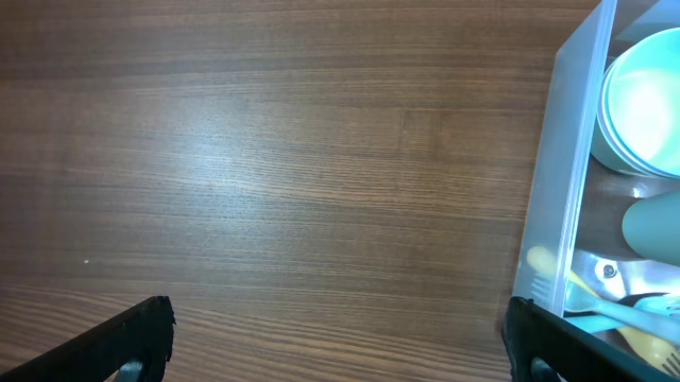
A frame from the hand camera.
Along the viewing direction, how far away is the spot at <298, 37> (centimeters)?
37.2 cm, roughly.
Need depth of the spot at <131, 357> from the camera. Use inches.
It's about 3.0 in away.
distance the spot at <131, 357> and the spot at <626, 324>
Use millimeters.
379 mm or so.
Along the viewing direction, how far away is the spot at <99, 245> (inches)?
Estimated at 14.4 in.
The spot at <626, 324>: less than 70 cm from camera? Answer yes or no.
yes
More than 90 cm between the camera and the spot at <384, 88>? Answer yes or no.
no
